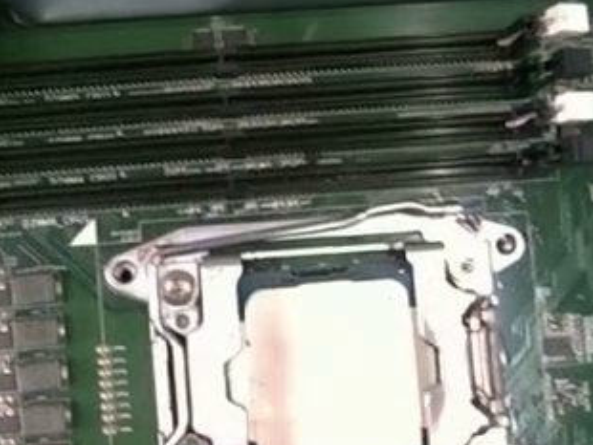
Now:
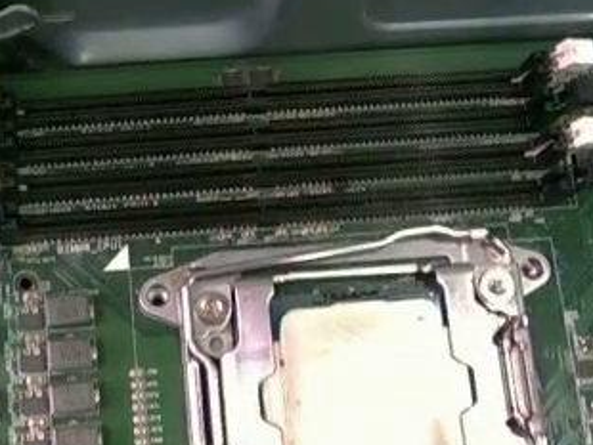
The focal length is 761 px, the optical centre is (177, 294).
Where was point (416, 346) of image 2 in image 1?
[382, 325]
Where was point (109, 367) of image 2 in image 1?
[77, 343]
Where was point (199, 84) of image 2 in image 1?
[169, 46]
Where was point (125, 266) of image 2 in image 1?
[92, 241]
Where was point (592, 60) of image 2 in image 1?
[582, 27]
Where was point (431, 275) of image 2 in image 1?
[401, 253]
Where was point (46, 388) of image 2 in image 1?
[14, 366]
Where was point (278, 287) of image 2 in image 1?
[246, 264]
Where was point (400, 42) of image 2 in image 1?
out of view
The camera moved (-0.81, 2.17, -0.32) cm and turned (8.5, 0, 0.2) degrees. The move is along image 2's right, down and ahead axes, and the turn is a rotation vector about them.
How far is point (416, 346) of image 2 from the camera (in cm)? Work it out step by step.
In image 1: (382, 325)
Lens distortion: small
Without the rotation = (382, 325) rotated by (-8.5, 0, -0.2) degrees = (386, 439)
Shift in y = 439 - 346 = 93 px
Pixels from centre = 439 - 294 = 145 px
Depth = (focal length * move down - pixels from centre * move ahead) / shift = (761 * 2.17 - 145 * (-0.32)) / 93 = (1651.37 - (-46.4)) / 93 = 1697.77 / 93 = 18.3 cm
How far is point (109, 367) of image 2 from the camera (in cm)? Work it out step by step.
In image 1: (77, 343)
Lens distortion: small
Without the rotation = (77, 343) rotated by (-8.5, 0, -0.2) degrees = (75, 459)
Shift in y = 459 - 367 = 92 px
Pixels from centre = 459 - 294 = 165 px
Depth = (focal length * move down - pixels from centre * move ahead) / shift = (761 * 2.17 - 165 * (-0.32)) / 92 = (1651.37 - (-52.8)) / 92 = 1704.17 / 92 = 18.5 cm
